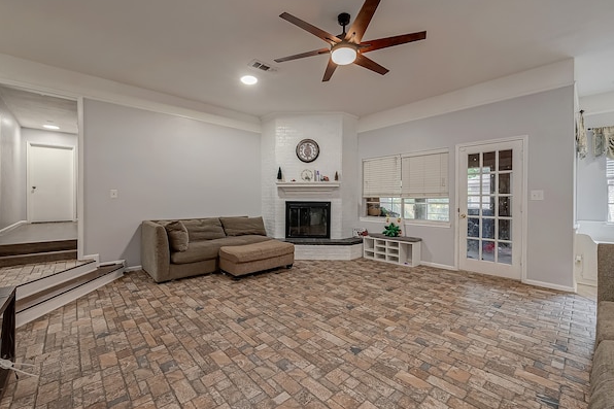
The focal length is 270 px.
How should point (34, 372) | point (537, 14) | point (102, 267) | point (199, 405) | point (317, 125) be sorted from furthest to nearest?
point (317, 125) → point (102, 267) → point (537, 14) → point (34, 372) → point (199, 405)

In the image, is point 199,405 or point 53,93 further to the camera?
point 53,93

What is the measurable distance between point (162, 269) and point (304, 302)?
2038mm

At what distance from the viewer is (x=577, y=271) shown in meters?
3.87

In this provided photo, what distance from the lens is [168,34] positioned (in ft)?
9.44

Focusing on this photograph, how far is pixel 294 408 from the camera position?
1.57 metres

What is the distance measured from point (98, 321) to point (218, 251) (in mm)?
1748

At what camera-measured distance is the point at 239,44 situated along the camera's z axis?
3.05 metres

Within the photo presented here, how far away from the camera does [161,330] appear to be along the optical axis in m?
2.47

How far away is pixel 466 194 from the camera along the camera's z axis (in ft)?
14.2

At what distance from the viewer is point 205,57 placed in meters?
3.34

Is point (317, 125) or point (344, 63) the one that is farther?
point (317, 125)

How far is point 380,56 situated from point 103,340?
13.0 feet

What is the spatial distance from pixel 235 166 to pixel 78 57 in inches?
108

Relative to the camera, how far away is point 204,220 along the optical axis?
477cm

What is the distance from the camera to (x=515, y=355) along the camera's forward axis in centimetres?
206

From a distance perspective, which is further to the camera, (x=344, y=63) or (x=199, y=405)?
(x=344, y=63)

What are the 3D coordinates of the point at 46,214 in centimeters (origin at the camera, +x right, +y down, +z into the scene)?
(-626, 24, 668)

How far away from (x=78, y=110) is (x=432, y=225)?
571cm

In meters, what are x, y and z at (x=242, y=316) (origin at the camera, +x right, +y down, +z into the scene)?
(-0.64, 1.11, 2.74)

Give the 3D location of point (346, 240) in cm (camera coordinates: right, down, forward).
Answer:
(78, 70, 534)

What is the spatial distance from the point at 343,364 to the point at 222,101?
453 centimetres

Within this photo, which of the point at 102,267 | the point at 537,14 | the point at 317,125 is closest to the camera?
the point at 537,14
